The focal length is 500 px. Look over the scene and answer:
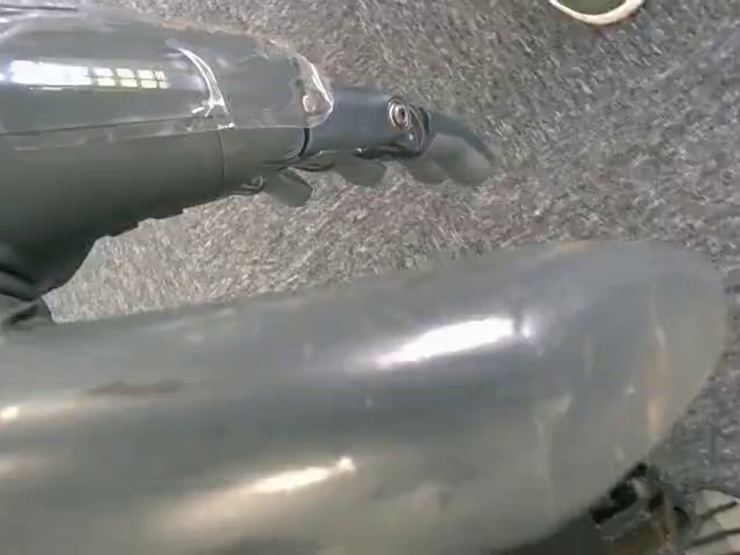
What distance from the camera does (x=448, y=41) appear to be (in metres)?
0.57

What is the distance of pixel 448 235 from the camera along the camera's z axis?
1.853ft

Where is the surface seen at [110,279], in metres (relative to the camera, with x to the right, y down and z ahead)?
(-0.434, 0.003, 0.849)

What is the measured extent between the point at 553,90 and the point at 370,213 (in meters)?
0.24

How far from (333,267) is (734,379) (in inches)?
17.34

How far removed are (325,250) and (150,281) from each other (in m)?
0.33

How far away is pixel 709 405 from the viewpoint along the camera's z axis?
17.23 inches

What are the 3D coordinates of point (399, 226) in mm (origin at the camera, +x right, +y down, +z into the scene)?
(36, -61, 594)

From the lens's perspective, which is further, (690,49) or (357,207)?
(357,207)

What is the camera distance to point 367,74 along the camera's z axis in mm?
621

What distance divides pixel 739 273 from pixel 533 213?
0.635ft

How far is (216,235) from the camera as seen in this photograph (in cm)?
73.4

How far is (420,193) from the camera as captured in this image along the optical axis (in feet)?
1.92

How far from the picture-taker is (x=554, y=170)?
1.674 ft

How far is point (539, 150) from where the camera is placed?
1.699 feet

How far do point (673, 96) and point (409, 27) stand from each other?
0.30 m

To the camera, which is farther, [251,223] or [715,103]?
[251,223]

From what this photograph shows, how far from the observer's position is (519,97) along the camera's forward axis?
1.737 ft

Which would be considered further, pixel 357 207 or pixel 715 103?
pixel 357 207

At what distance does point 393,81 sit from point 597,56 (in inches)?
9.00

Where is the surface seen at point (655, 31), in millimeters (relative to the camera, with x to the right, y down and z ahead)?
(274, -236, 467)
